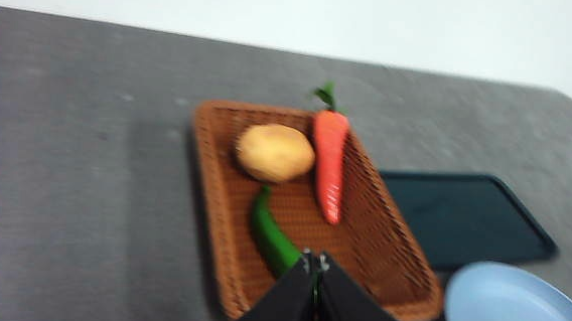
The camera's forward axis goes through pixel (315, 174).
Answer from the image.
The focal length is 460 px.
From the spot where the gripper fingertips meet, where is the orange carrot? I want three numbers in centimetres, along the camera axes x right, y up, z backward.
[1.5, 4.0, -37.8]

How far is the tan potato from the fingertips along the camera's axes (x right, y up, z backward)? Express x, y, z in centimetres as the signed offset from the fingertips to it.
[-4.2, 4.9, -34.1]

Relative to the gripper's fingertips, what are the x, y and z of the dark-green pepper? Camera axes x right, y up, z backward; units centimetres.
[-4.0, -2.8, -29.0]

